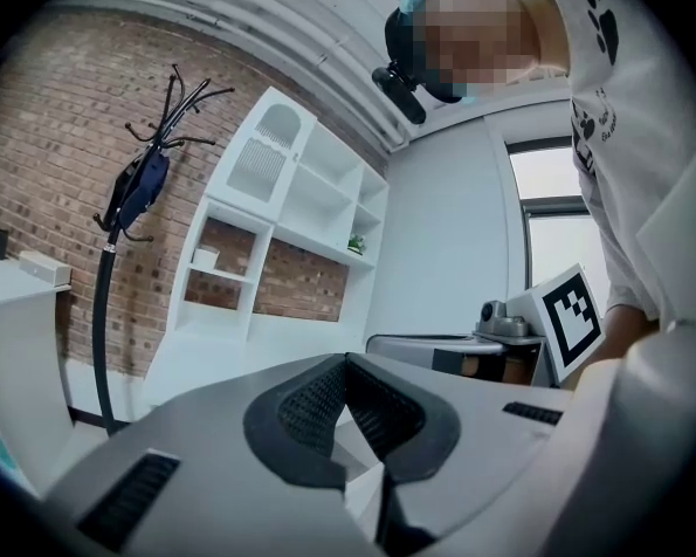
**The white shelving at 281,224 from the surface at 475,269, distance (cm)?**
116.8

**is the white shelving at 281,224 more distant from the lens than the surface at 397,126**
No

**The surface at 475,269 is it farther from camera than the surface at 275,109?**
Yes

**How far does the surface at 195,185 lie from the point of view of this shot (cm)?**
66.1

**does the camera sit more than 180 cm from the surface at 357,234**
No

